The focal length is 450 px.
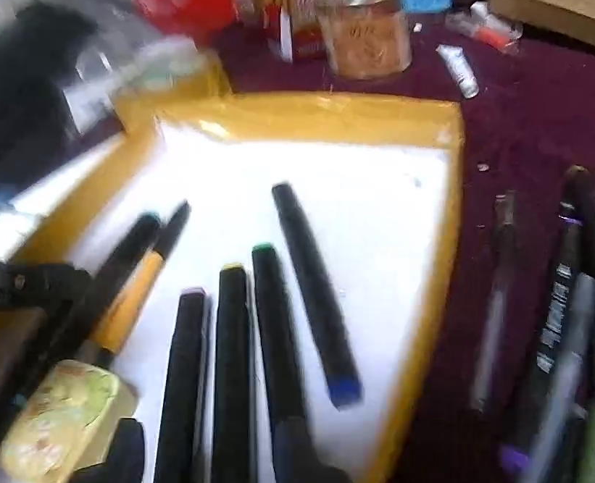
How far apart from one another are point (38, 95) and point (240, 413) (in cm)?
125.6

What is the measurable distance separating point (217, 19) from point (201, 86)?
83.1cm

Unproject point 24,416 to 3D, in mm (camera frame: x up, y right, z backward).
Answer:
(-76, -120, -159)

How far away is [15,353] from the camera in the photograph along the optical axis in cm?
20.8

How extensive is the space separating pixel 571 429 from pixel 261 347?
5.40 inches

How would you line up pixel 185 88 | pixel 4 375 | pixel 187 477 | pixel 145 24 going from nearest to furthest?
pixel 187 477 < pixel 4 375 < pixel 185 88 < pixel 145 24

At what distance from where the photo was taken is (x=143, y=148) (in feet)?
1.051

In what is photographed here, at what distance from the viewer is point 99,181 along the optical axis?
286 mm

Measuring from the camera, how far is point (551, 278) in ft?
0.650

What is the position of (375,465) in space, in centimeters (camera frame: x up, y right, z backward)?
(-6.1, 2.4, -11.3)

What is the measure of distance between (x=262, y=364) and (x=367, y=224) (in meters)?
0.101

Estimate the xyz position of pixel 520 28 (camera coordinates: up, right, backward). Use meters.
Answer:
(0.257, 0.273, -0.437)

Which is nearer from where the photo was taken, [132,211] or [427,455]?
[427,455]

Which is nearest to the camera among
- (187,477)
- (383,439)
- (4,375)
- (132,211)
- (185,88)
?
(383,439)

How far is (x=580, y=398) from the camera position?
0.509 feet

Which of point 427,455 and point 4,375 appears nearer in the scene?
point 427,455

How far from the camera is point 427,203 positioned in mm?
247

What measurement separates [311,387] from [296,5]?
377 millimetres

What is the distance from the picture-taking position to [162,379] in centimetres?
18.6

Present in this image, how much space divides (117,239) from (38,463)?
6.19 inches

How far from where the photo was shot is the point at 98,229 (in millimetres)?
281

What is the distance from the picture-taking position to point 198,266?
238 millimetres

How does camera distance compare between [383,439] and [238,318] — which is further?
[238,318]
